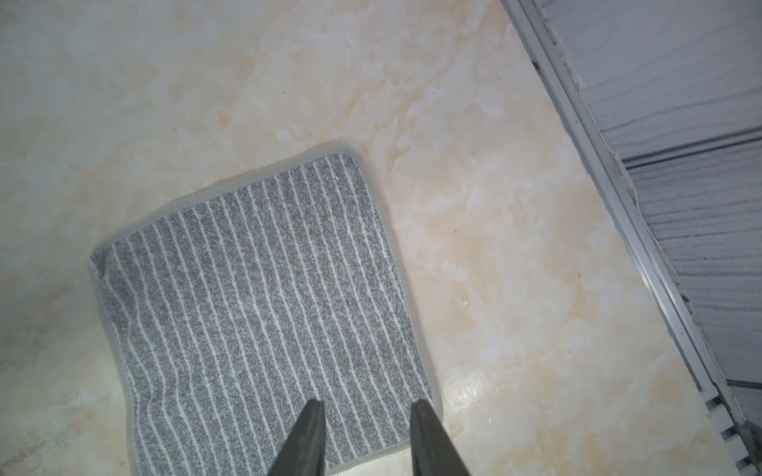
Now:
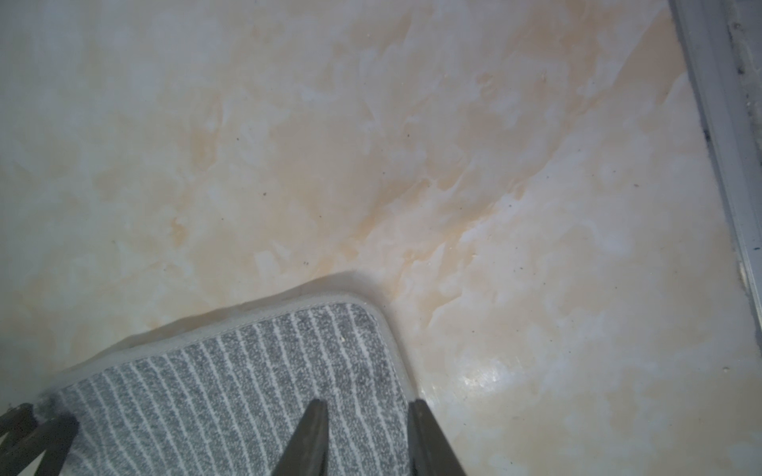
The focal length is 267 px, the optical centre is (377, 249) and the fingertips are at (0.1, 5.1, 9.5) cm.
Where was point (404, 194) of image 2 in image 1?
[371, 89]
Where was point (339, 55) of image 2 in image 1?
[331, 15]
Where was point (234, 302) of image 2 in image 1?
[260, 165]
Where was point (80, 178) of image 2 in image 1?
[157, 87]
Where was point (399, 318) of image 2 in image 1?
[373, 166]
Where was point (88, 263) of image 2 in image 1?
[152, 145]
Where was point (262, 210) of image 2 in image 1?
[283, 102]
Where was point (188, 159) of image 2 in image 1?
[234, 74]
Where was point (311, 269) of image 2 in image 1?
[314, 138]
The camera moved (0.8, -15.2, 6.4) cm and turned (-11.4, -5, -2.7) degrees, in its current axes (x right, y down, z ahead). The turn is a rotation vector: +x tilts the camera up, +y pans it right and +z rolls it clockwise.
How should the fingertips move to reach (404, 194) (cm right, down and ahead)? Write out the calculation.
Same point in image 1: (371, 89)
Lens distortion: small, but non-square pixels can throw off triangulation
Depth ≈ 14.4 cm
Right of the camera ≈ 1.5 cm
Down from the camera ≈ -2.8 cm
Offset = (right, down, depth) − fingertips = (1.5, -2.8, 14.4) − (0.1, 5.1, 9.5) = (1.4, -7.9, 4.9) cm
Between the fingers? no
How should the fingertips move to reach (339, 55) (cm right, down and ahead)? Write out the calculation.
Same point in image 1: (331, 15)
Lens distortion: small, but non-square pixels can throw off triangulation
Depth ≈ 13.6 cm
Right of the camera ≈ -1.9 cm
Down from the camera ≈ -9.2 cm
Offset = (right, down, depth) − fingertips = (-1.9, -9.2, 13.6) − (0.1, 5.1, 9.5) = (-2.0, -14.3, 4.1) cm
Between the fingers? no
